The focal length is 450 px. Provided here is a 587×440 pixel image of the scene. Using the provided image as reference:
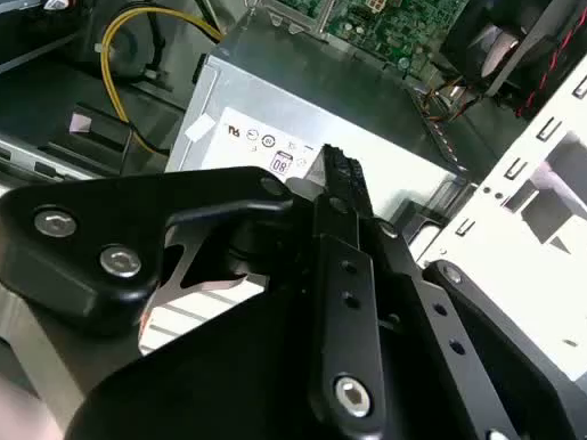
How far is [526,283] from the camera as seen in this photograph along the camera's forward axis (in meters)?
0.47

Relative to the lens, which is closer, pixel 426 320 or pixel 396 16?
pixel 426 320

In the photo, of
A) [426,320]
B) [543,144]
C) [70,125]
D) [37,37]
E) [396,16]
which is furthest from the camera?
[396,16]

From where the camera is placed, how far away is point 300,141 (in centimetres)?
21.9

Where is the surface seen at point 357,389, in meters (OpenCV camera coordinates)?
(0.009, 0.025, 0.066)

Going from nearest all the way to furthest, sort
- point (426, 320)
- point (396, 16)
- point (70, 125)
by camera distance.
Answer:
1. point (426, 320)
2. point (70, 125)
3. point (396, 16)

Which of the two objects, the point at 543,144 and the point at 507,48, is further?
the point at 507,48

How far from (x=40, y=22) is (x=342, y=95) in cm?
19.2

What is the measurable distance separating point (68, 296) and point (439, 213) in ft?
0.65

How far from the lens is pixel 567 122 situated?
19.0 centimetres

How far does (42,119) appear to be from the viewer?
260mm

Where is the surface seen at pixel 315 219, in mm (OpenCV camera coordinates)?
(5, 0, 111)

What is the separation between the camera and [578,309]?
1.585 ft

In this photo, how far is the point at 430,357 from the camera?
80 mm

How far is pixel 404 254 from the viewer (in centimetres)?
11.8

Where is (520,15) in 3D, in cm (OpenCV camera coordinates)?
(10.7, -9.7, 20.7)

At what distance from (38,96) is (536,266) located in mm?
459

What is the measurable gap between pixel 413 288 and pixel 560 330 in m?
0.50

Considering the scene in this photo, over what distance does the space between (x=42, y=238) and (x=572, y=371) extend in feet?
2.05

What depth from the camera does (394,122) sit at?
0.25m

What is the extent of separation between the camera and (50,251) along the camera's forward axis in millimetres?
70

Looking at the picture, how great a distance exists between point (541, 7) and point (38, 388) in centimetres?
23.4
